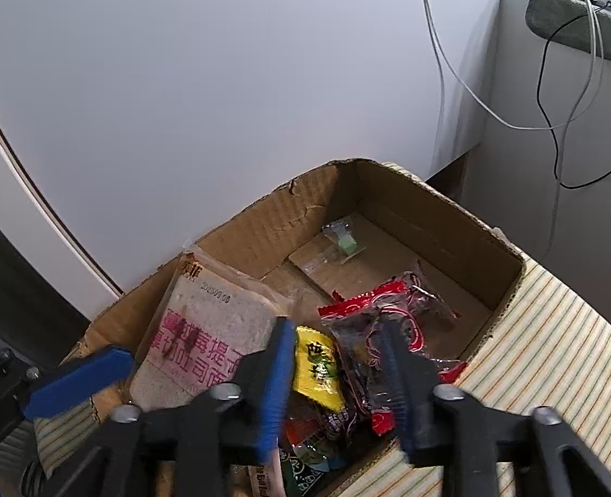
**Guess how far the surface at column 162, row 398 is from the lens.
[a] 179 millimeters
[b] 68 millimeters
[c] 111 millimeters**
[a]

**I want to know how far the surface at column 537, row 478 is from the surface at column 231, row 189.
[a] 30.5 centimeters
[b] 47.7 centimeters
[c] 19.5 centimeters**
[a]

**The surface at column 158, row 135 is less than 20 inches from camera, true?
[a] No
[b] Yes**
[b]

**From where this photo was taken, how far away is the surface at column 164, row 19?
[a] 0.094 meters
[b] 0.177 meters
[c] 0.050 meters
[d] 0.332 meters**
[b]

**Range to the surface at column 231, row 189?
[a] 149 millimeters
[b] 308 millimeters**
[b]

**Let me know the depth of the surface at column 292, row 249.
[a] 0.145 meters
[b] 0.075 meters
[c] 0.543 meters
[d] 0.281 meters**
[d]

